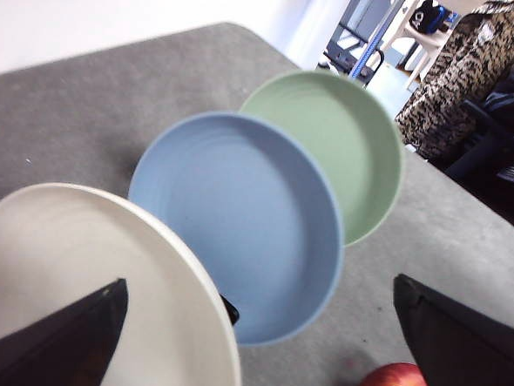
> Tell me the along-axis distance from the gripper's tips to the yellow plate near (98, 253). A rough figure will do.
4 inches
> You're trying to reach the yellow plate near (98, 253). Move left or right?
left
